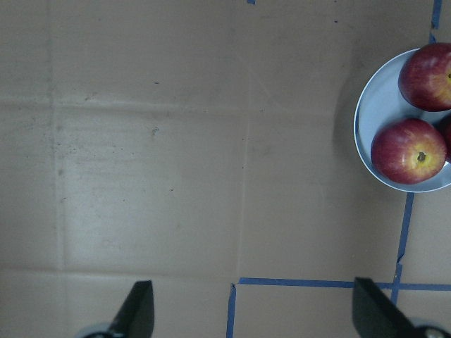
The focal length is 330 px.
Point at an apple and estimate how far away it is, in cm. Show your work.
Pixel: (425, 75)
Endpoints: (424, 46), (424, 110)
Span in the image = 110 − 46 = 64 px
Physical span ≈ 7.2 cm
Depth = focal length × physical span / span in the image = 330 × 7.2 / 64 = 37.1 cm
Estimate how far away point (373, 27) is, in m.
0.41
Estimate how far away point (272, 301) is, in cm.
47.3
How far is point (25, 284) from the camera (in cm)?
45.9
